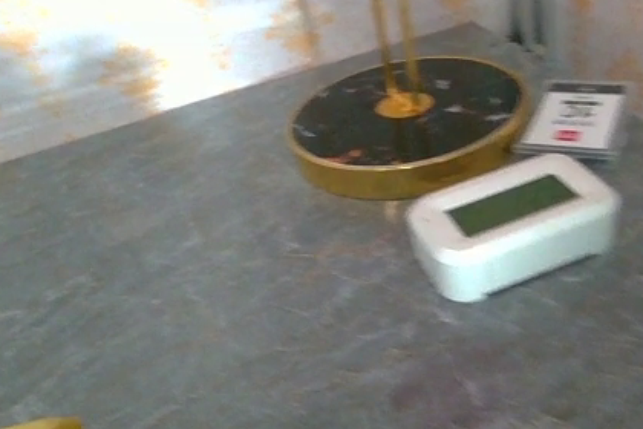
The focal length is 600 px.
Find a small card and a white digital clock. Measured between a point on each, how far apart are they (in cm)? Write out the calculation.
Small card: pixel (574, 117), depth ≈ 35.5 cm
White digital clock: pixel (513, 222), depth ≈ 26.3 cm
Difference across the image ≈ 8.5 cm
Depth difference = 35.5 - 26.3 = 9.2 cm
Straight-line distance = √(difference across the image² + depth difference²) = √(8.5² + 9.2²) = 12.5 cm
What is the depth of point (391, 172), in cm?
32.7
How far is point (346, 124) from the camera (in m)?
0.38
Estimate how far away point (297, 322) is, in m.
0.27
